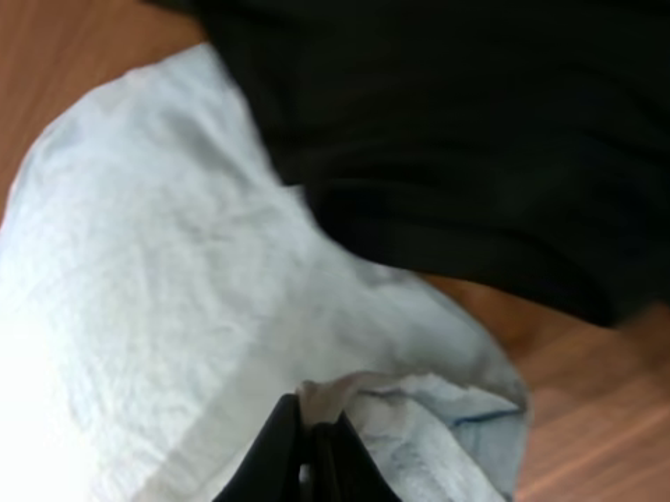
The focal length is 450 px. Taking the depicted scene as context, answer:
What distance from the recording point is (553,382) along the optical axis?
0.181 metres

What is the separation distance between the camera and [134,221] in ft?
0.950

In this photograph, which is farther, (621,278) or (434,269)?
(434,269)

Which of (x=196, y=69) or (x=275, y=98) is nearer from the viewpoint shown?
(x=275, y=98)

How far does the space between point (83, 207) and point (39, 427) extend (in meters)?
0.196

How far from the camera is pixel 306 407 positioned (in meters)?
0.086

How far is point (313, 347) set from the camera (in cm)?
23.0

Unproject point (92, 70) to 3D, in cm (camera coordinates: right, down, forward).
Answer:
(-17.0, -12.7, 30.5)

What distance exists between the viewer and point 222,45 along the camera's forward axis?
22.1cm

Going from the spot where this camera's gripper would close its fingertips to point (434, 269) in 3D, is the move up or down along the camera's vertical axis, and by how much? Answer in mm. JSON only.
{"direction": "up", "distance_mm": 26}

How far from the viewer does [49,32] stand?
0.326m

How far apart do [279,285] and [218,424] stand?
0.097 metres

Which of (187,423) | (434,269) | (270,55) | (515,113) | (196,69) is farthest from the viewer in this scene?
(187,423)

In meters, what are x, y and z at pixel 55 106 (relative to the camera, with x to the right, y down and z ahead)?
(-0.212, -0.110, 0.328)

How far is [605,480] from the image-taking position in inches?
6.89

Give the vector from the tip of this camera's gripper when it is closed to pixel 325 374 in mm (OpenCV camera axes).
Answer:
(1, 27, 133)

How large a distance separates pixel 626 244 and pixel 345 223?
103 mm

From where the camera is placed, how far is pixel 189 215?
0.874 feet

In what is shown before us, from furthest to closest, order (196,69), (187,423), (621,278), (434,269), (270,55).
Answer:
(187,423), (196,69), (270,55), (434,269), (621,278)

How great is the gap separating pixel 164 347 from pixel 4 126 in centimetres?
25.2

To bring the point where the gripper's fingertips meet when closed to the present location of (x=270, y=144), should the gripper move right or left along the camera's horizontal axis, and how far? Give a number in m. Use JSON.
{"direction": "left", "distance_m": 0.026}

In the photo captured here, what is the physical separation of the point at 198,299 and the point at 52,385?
0.184 m

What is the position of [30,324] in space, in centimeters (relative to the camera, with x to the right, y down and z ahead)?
(-25.3, 6.1, 35.8)

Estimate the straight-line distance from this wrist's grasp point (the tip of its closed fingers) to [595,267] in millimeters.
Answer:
110

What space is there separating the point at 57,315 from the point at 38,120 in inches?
6.09

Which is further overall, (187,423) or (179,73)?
(187,423)

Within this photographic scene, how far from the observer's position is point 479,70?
183 mm
